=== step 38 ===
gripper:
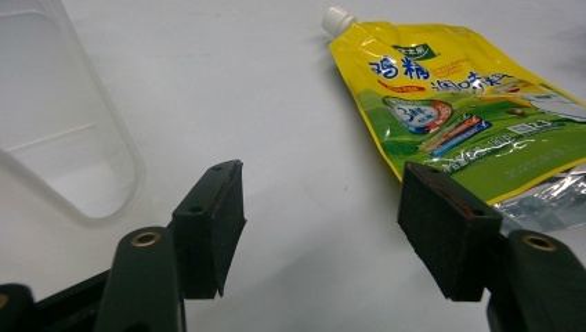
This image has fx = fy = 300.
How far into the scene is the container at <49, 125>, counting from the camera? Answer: It's about 0.171 meters away.
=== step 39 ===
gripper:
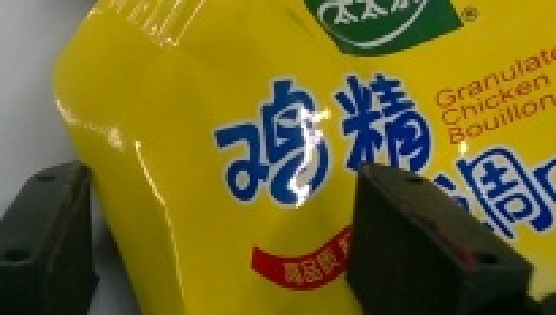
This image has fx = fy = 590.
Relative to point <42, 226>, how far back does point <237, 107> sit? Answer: 0.041 meters farther.
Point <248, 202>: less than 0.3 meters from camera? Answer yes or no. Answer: yes
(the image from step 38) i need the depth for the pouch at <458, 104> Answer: 0.171 meters, roughly.
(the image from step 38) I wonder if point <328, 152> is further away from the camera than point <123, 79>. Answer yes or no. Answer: no
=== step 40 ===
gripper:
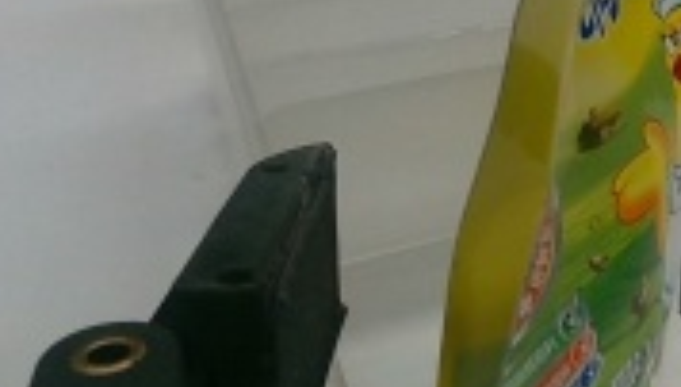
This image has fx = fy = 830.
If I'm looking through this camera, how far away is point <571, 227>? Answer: Depth: 0.162 meters.
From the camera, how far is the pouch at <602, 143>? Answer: Maybe 0.159 meters.
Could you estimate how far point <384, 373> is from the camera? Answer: Approximately 0.228 meters.
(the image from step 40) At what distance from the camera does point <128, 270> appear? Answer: It's about 0.255 meters away.
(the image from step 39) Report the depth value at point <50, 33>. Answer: Maybe 0.121 meters.
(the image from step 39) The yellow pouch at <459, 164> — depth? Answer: 0.125 meters or so.
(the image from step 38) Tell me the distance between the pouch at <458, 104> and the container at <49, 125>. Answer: approx 0.235 meters
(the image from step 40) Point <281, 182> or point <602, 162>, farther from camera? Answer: Point <602, 162>, I'd say.
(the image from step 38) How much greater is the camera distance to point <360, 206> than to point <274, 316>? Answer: 0.034 meters farther.
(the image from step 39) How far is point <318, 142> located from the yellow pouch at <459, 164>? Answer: Around 0.030 meters, point to point.
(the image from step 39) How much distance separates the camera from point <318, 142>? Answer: That's 0.115 meters.
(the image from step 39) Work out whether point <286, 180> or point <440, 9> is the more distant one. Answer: Point <440, 9> is farther.
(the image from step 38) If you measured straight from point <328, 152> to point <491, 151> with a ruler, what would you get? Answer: 0.077 meters or so.
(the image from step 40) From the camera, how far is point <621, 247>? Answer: It's roughly 0.168 meters from the lens.
